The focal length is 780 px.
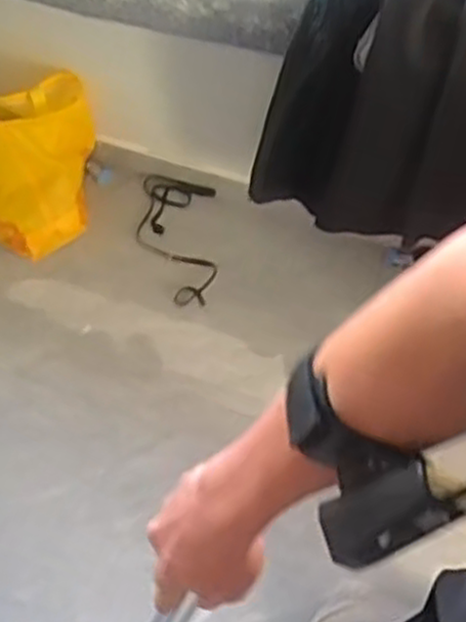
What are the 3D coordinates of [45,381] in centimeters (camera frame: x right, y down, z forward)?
(-32.0, 11.9, 132.7)

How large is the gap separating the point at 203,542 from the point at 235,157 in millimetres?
957

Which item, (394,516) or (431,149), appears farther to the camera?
(431,149)

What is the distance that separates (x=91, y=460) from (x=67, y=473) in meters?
0.044

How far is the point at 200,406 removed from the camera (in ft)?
4.386

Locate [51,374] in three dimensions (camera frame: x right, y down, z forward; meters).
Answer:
(-0.311, 0.109, 1.331)

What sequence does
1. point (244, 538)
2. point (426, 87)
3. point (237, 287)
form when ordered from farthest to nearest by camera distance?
point (237, 287) → point (426, 87) → point (244, 538)

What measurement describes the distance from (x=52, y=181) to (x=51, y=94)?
163mm

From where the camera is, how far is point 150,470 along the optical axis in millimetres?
1310

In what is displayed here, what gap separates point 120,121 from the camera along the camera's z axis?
1.358 meters

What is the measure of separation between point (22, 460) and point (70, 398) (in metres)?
0.126

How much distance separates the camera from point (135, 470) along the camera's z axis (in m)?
1.309

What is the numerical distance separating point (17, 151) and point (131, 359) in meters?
0.408

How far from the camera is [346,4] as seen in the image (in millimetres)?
873

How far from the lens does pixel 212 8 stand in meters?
1.009

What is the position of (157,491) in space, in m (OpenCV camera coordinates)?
(-0.126, 0.295, 1.308)

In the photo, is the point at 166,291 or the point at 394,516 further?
the point at 166,291

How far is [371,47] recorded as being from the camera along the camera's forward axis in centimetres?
88.8

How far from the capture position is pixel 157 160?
1434mm

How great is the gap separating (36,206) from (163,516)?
0.928 meters

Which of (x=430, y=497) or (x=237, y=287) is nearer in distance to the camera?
(x=430, y=497)

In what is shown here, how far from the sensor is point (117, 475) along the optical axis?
1306 millimetres

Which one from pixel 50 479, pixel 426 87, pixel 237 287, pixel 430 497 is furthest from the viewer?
pixel 237 287
